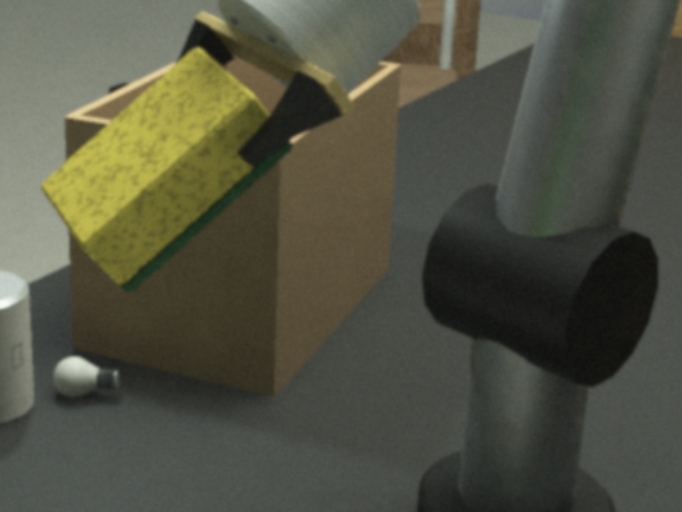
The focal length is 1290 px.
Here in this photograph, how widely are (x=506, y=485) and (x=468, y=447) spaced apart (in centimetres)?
3.6

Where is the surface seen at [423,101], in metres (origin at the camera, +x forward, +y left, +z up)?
(1.937, -0.122, 0.230)

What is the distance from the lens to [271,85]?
132.3 centimetres

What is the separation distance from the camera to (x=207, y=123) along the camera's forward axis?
1.860 ft

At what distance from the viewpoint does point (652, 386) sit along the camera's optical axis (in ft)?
3.79

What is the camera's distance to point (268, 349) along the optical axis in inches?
42.81

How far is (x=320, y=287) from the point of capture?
3.828ft

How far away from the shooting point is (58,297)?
126.1 cm

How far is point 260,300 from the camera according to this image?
1.07 meters

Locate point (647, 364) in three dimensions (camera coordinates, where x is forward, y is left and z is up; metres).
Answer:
(1.193, -0.273, -0.097)

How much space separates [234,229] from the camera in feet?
3.47

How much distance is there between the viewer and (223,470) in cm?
99.5

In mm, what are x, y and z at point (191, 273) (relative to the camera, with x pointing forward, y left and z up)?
(1088, 127, -15)
